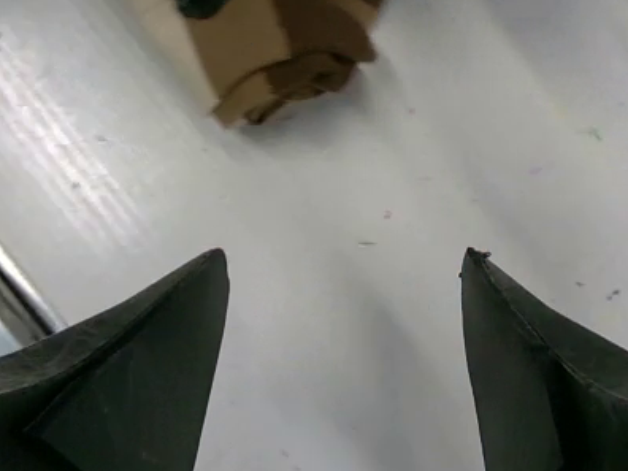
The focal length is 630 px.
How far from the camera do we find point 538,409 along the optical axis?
0.079 metres

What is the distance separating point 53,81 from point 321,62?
11.1cm

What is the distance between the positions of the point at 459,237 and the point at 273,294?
0.078 meters

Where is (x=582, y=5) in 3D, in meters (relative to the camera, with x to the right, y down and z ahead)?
(0.113, -0.097, 0.248)

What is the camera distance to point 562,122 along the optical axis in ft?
0.822

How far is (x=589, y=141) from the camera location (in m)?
0.251

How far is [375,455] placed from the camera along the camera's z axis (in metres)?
0.255

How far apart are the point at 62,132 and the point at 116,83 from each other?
1.07 inches

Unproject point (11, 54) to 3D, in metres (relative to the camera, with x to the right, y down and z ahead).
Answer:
(-0.113, -0.068, 0.238)

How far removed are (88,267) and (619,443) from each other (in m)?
0.221

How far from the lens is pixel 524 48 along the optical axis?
0.248 meters

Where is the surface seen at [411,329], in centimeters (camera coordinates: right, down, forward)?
(4.0, 3.7, 25.2)

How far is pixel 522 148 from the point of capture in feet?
0.821

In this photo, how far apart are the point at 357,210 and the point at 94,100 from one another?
0.109m

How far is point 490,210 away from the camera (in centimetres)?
25.1

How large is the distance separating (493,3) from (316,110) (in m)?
0.086

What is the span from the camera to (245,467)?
0.827ft

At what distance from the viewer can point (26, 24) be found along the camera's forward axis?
0.238 meters
